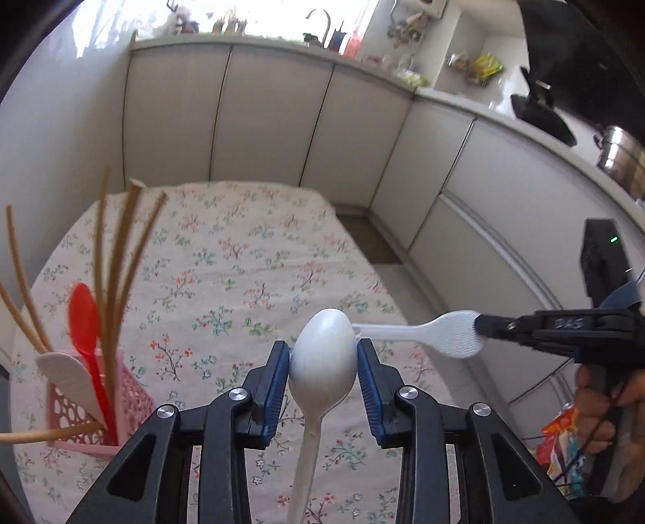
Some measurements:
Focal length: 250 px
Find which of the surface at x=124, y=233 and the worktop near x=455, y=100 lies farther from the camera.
The worktop near x=455, y=100

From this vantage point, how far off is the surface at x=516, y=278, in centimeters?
Approx. 56.6 cm

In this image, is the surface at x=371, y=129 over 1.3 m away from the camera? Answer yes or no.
No

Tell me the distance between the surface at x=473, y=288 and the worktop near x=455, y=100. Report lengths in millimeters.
Approx. 697 mm

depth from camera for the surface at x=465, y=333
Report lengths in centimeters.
Approx. 19.7 cm

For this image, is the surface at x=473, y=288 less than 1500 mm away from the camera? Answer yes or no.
Yes

